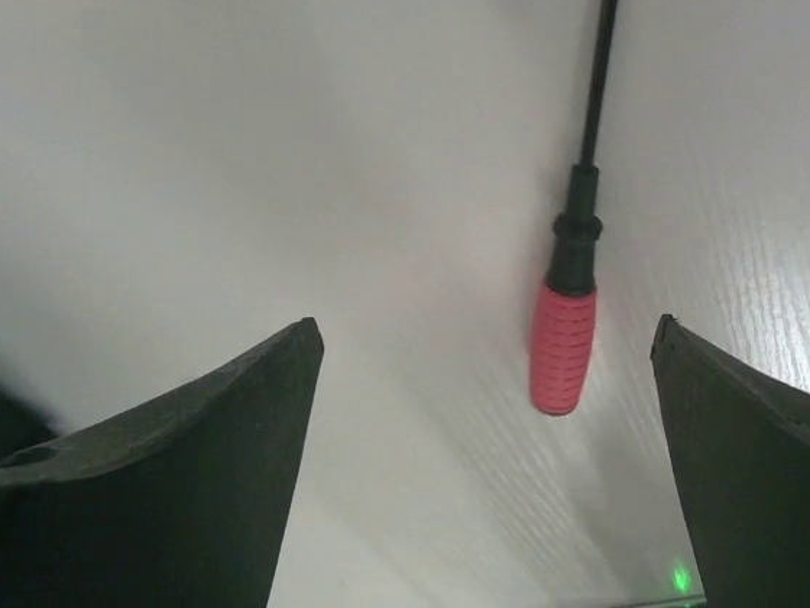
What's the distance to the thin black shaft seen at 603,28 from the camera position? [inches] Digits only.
6.7
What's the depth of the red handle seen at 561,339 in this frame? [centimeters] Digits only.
21.3
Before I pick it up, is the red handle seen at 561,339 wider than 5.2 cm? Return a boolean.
false
